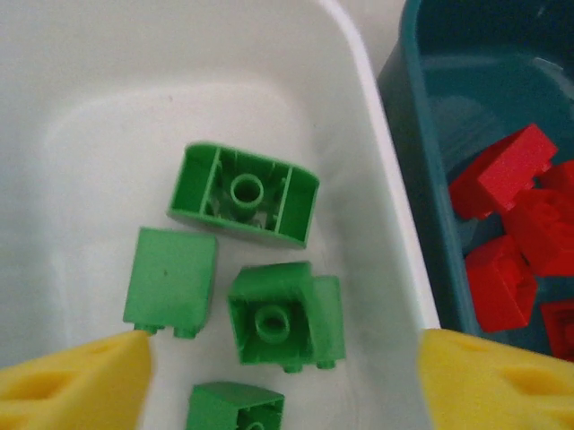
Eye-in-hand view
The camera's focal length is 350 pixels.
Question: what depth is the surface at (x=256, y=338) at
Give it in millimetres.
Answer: around 153 millimetres

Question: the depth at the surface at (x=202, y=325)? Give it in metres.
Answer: around 0.145 metres

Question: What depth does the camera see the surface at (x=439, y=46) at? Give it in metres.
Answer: around 0.196 metres

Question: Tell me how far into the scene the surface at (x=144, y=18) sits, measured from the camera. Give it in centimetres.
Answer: around 15.0 centimetres

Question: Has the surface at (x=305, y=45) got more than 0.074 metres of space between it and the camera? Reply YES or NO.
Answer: YES

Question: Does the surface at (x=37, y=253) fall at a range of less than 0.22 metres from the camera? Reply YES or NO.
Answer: YES

